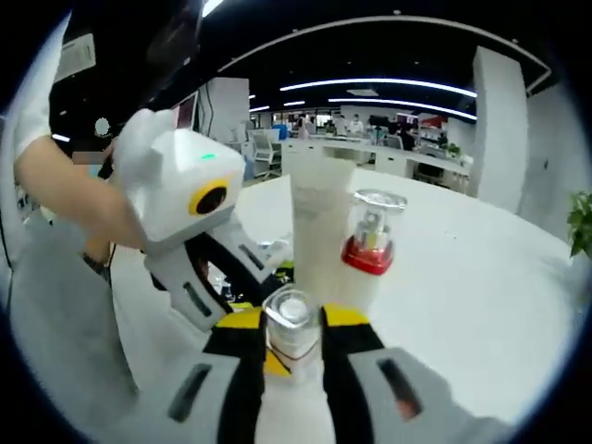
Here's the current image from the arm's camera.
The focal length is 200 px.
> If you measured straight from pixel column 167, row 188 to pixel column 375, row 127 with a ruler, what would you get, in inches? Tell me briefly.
Around 210.8 in.
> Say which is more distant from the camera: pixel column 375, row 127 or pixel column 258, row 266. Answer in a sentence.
Pixel column 375, row 127 is more distant.
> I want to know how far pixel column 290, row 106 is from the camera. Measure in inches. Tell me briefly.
Estimated at 198.3 in.
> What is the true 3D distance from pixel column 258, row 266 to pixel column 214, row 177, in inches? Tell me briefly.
Around 3.4 in, point to point.
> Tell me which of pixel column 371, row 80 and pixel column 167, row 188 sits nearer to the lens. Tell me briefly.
Pixel column 167, row 188, by the look of it.
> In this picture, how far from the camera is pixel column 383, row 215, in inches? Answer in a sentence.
The camera is 4.6 in from pixel column 383, row 215.
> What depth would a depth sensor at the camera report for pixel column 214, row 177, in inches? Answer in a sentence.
I'd estimate 3.6 in.
